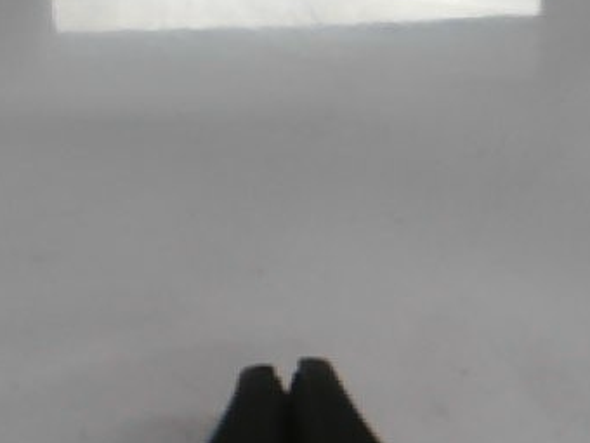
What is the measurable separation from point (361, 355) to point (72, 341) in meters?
0.049

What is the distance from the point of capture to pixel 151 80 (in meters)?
0.152

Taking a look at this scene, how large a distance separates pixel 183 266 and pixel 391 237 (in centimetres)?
3.7

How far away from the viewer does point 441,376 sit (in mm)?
145

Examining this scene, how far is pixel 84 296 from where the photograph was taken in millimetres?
145

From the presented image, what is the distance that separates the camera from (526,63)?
0.155 m

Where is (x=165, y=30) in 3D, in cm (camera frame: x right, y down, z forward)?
(-2.4, -3.5, 15.4)

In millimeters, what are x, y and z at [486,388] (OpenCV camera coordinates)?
(32, 28, 145)

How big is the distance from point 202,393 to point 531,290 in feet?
0.194

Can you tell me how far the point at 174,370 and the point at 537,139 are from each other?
0.248ft

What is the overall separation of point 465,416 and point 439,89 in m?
0.057

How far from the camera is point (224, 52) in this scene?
154mm

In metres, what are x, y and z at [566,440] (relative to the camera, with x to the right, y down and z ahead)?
(0.045, 0.036, 0.144)

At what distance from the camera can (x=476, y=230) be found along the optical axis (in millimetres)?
150

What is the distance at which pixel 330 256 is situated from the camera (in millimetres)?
148

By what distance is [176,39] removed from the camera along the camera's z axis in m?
0.154

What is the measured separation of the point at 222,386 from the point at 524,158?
6.6 cm

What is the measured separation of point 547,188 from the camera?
0.496 feet
